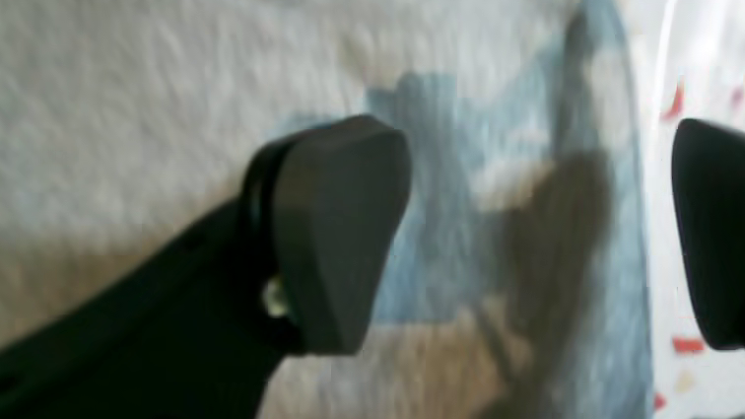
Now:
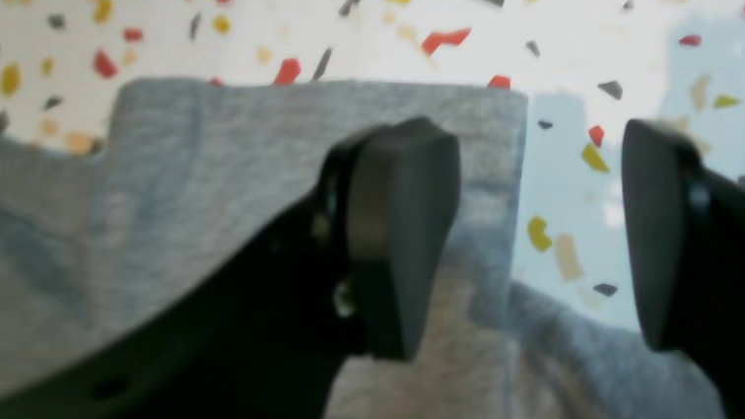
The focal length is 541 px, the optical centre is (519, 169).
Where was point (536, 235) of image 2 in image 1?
hidden
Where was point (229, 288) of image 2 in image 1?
on the gripper
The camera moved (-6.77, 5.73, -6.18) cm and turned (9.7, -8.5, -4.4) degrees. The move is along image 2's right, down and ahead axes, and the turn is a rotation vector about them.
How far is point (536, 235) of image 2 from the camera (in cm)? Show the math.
In image 1: hidden, so can't triangulate
Depth by eye ≈ 21.6 cm
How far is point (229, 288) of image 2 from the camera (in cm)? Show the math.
In image 1: it moves with the camera, so can't triangulate
Depth by eye ≈ 7.0 cm
